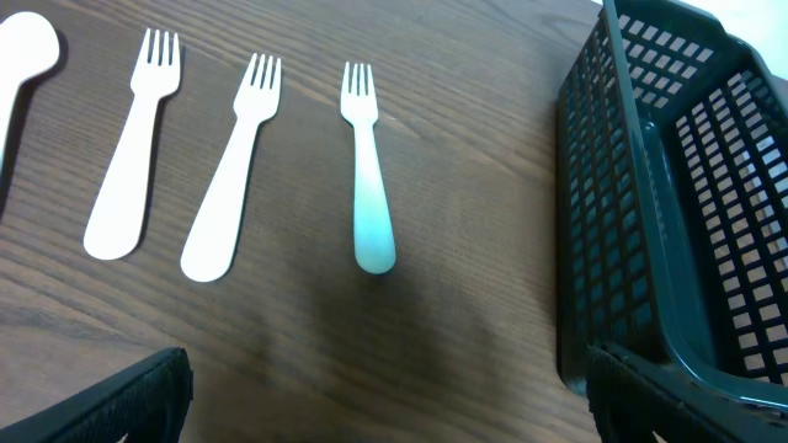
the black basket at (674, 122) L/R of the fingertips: Right
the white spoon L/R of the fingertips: Left
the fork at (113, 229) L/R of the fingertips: Left
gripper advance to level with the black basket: 27.3 cm
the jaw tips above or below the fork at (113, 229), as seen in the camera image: Below
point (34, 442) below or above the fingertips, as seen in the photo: Below
